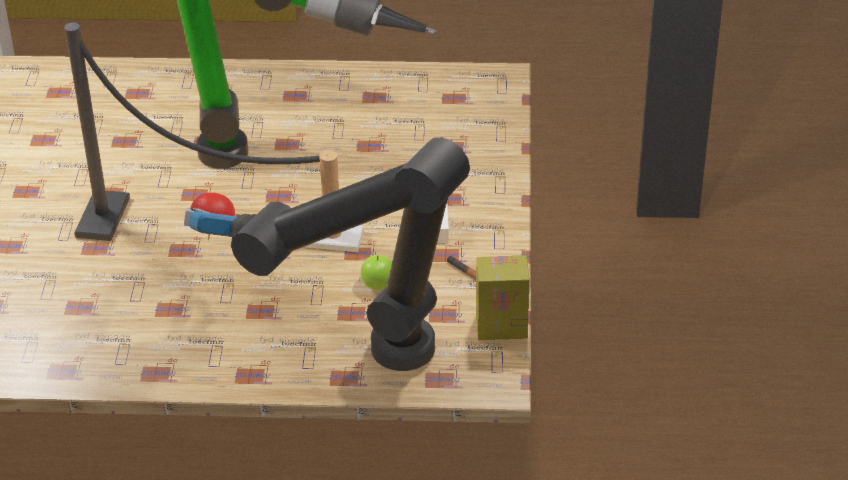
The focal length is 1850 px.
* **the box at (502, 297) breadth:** 8 cm
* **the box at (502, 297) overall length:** 14 cm
